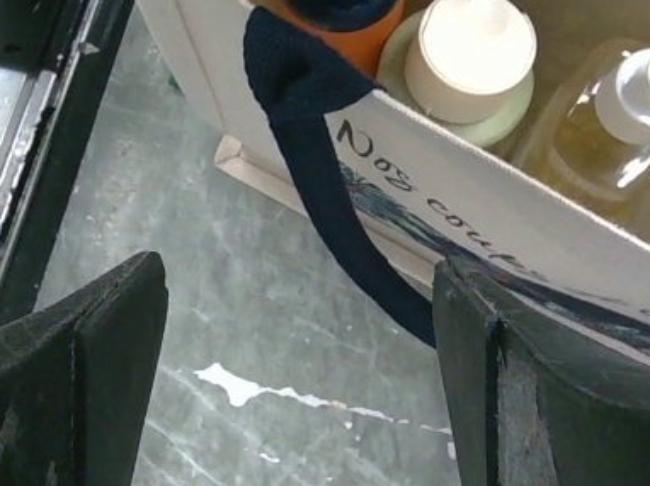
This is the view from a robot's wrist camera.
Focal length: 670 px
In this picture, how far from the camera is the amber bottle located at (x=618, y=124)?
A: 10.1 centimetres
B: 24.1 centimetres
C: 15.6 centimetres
B: 24.1 centimetres
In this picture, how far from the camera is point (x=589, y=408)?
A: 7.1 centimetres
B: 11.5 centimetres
A: 7.1 centimetres
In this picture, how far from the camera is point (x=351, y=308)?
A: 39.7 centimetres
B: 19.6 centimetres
A: 39.7 centimetres
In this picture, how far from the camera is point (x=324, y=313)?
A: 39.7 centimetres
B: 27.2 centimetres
A: 39.7 centimetres
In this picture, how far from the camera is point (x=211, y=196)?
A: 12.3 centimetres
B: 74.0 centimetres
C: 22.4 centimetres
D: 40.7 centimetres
D: 40.7 centimetres
